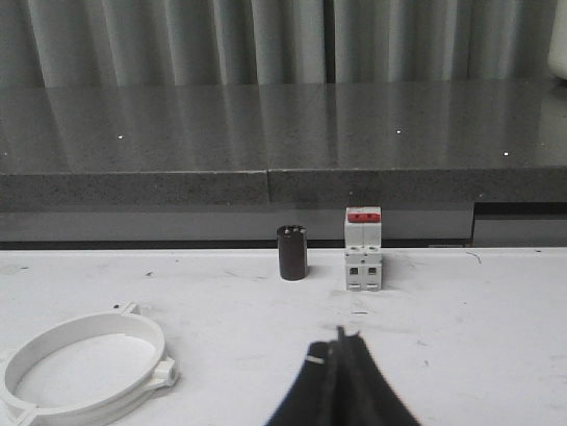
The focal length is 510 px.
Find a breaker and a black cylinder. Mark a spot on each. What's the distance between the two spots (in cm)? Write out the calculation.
Breaker: pixel (361, 221), depth ≈ 48.9 cm
Black cylinder: pixel (292, 236), depth ≈ 50.8 cm
Gap across the image ≈ 6.9 cm
Depth gap = 50.8 − 48.9 = 1.9 cm
Distance = √(gap across the image² + depth gap²) = √(6.9² + 1.9²) = 7.2 cm
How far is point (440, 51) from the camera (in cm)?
113.7
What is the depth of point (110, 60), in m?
1.133
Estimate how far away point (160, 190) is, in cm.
56.9
